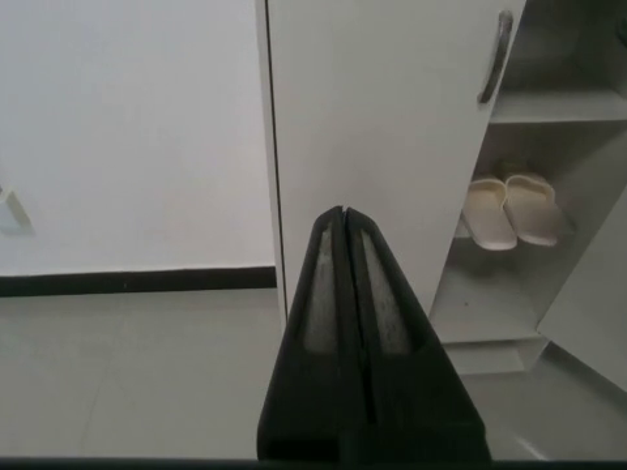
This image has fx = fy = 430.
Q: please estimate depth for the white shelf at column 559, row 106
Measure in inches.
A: 22.6
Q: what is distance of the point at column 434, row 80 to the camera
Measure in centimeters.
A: 42.6
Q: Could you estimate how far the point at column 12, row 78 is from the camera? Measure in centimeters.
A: 67.0
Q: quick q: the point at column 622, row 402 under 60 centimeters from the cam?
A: No.
